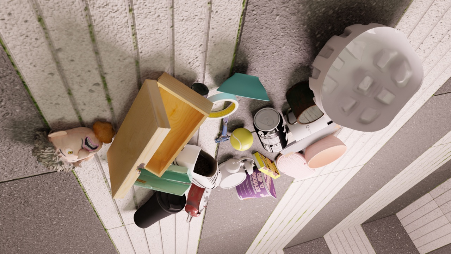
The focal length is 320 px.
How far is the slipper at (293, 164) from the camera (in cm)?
121.5
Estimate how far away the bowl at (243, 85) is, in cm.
71.4
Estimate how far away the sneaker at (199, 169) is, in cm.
92.7
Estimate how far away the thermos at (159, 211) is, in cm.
109.5
